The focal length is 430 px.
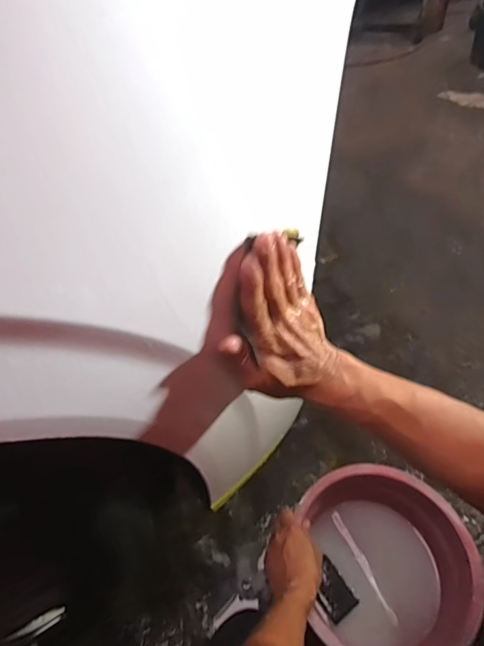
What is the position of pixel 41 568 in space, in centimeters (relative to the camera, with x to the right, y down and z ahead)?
(-31.0, 37.9, 66.4)

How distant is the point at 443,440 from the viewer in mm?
375

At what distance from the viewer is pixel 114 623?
28.80 inches

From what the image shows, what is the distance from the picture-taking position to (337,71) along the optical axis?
0.51 metres

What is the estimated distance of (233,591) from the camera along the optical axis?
787mm

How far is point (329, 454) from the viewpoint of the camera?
3.178ft

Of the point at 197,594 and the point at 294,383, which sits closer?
the point at 294,383

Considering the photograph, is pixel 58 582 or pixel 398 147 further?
pixel 398 147

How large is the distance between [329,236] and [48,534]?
1.11 m

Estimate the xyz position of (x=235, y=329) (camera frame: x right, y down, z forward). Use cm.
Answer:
(-0.6, 0.6, 35.0)

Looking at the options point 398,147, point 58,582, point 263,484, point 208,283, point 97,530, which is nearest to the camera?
point 208,283

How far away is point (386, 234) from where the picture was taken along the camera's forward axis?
59.26 inches

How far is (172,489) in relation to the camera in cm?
86.5

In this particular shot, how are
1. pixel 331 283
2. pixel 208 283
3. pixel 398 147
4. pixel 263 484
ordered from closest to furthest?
pixel 208 283
pixel 263 484
pixel 331 283
pixel 398 147

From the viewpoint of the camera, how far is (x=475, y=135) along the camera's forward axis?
1.74 meters

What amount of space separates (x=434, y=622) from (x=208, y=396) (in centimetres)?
54.1

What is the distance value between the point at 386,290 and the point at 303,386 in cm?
100.1

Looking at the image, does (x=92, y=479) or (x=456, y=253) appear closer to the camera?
(x=92, y=479)

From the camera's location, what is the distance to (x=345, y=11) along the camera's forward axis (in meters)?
0.47

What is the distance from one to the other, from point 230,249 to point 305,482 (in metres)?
0.74

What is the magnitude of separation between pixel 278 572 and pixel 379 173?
60.05 inches

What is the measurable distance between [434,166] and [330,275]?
0.74m

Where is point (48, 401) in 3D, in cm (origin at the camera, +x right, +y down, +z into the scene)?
(-12.5, 5.0, 27.7)
